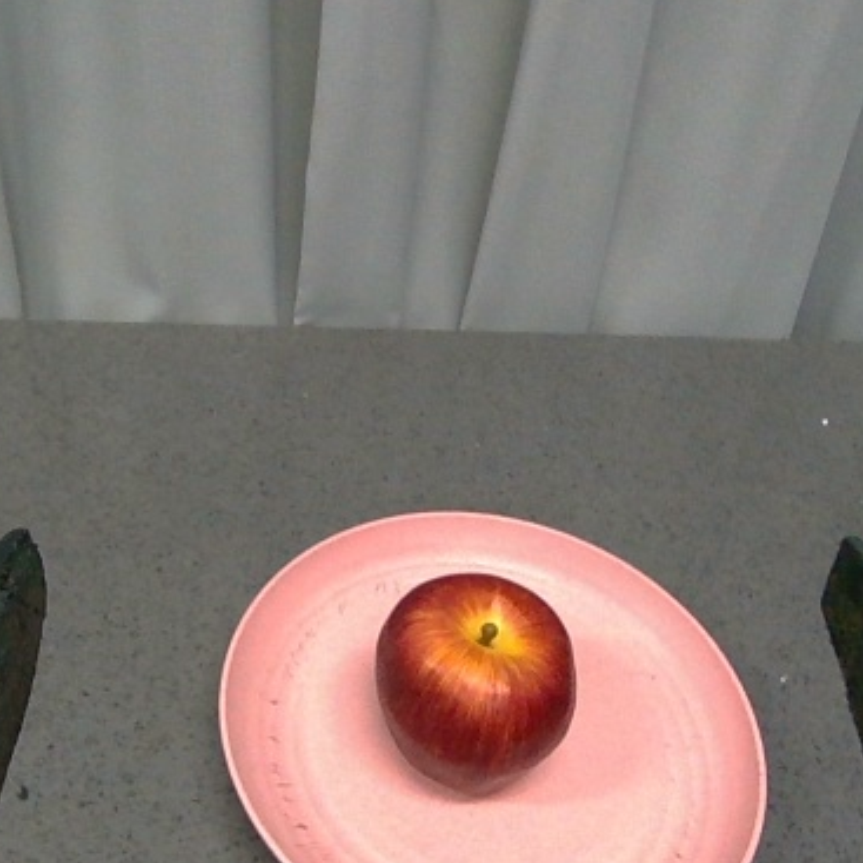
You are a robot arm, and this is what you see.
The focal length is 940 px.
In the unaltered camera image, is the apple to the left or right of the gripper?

Right

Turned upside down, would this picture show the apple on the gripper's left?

Yes

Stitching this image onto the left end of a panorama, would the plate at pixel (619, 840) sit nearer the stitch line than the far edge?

Yes

